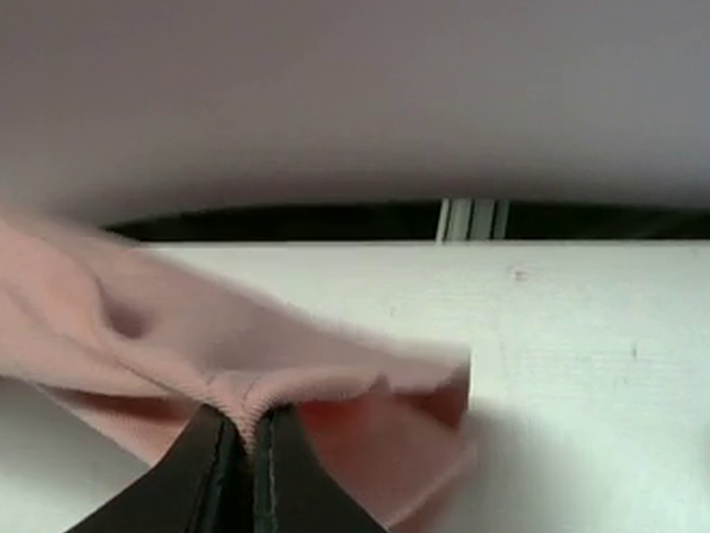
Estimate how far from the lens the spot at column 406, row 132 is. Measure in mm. 502 millimeters
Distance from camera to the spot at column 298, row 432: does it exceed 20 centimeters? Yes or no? no
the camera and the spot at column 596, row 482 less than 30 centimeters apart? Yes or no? no
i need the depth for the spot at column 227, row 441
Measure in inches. 4.7 inches
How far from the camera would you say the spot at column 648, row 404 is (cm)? 46.8 centimeters
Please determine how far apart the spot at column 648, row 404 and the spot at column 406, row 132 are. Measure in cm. 20.3 centimeters
